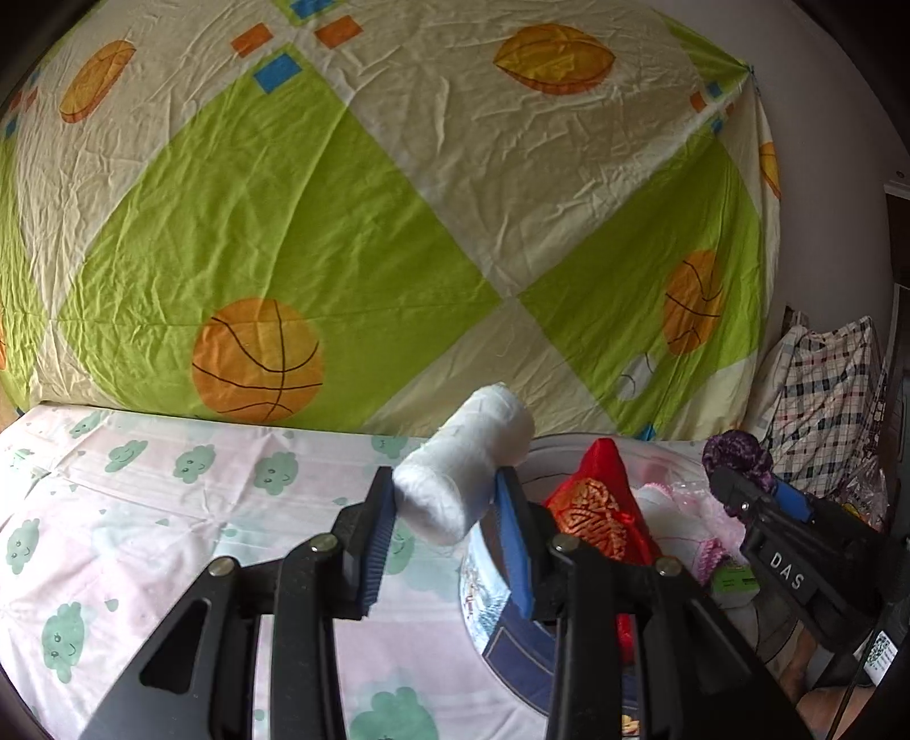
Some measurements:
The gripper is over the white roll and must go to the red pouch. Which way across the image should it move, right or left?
right
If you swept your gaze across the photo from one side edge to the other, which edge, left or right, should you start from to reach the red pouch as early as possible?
right
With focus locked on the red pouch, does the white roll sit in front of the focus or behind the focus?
in front of the focus
